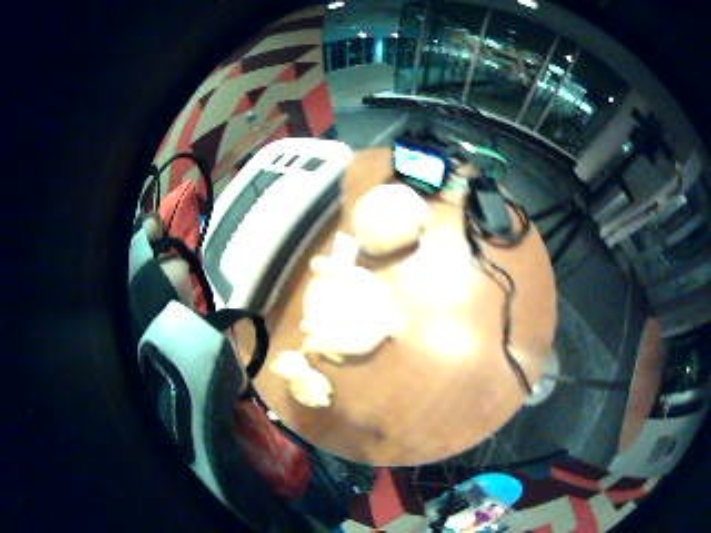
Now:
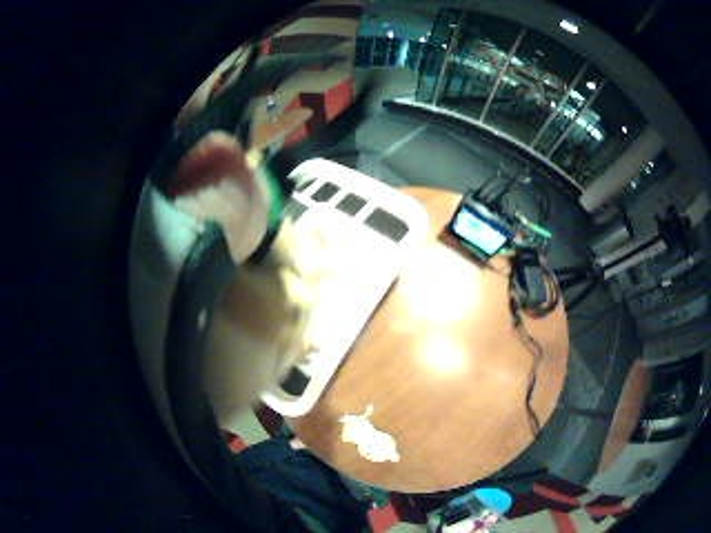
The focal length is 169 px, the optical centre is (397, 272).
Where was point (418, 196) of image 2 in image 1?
[373, 156]
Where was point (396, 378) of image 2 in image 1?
hidden
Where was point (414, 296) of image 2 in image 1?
[355, 230]
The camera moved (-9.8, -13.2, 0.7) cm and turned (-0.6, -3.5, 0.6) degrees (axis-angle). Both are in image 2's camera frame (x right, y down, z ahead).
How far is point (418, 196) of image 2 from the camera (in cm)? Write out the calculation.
In image 1: (373, 156)
Lens distortion: too large to triangulate
Depth: about 38.9 cm
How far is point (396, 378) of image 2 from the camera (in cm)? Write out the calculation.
In image 1: hidden, so can't triangulate
Depth: about 27.8 cm
